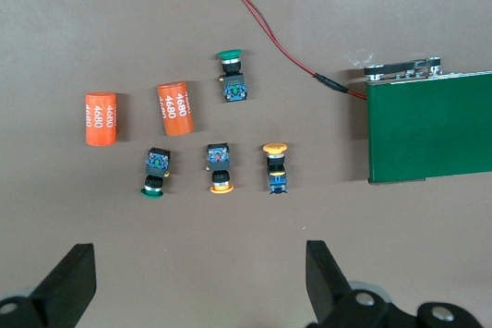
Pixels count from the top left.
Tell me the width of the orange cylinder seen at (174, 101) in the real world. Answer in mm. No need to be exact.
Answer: 43
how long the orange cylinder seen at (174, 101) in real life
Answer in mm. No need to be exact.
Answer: 83
